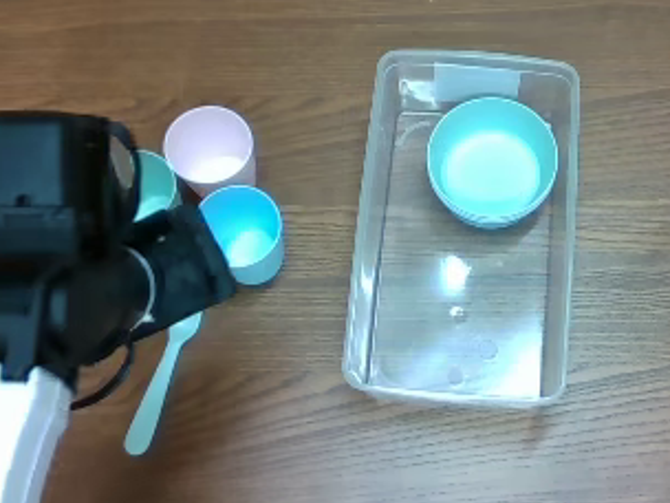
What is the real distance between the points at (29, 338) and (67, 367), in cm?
4.2
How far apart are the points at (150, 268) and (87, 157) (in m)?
0.103
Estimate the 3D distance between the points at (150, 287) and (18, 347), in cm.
16.9
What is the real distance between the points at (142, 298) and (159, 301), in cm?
2.9
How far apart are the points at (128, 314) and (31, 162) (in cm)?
11.5
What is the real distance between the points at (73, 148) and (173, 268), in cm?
12.3
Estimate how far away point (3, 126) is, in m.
0.508
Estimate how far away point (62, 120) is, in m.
0.512
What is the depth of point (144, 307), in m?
0.603
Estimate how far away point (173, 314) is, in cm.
62.8
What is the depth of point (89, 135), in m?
0.535
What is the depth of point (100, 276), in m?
0.504
